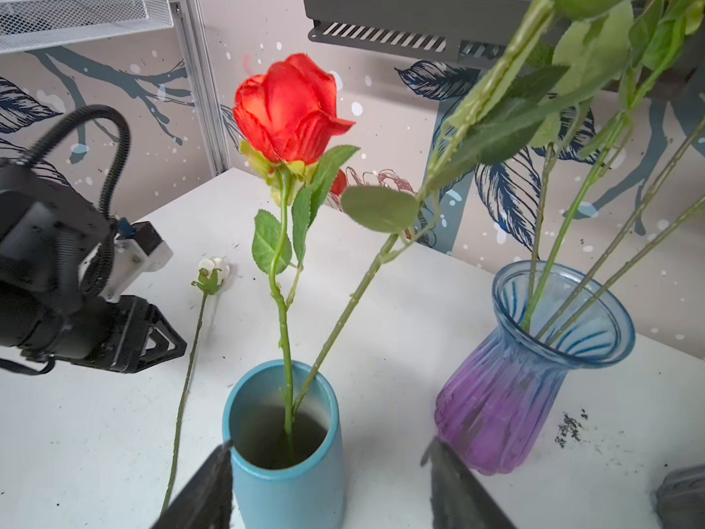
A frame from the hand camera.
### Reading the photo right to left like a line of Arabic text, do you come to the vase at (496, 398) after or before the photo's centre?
Before.

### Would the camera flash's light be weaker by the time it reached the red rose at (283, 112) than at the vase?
No.

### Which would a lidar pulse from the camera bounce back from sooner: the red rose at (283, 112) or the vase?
The red rose.

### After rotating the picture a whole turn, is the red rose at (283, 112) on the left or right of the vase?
Left.

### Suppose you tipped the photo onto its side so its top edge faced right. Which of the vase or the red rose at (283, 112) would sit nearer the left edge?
The vase.

